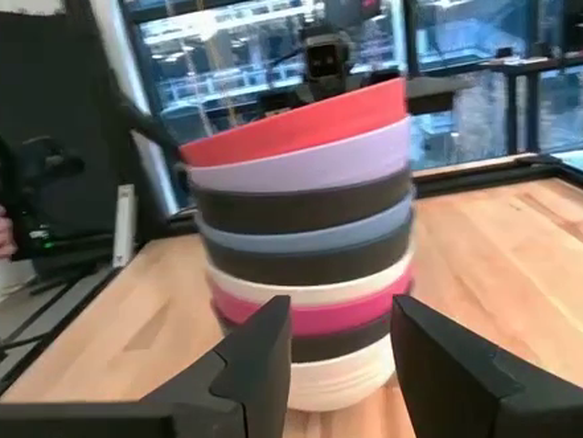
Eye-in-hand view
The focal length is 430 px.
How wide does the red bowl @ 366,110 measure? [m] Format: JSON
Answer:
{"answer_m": 0.018}
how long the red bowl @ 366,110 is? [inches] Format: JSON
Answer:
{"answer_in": 5.0}
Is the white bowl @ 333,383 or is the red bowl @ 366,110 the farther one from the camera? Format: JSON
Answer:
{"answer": "white bowl"}
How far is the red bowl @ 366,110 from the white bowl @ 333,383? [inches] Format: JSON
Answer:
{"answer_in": 6.3}
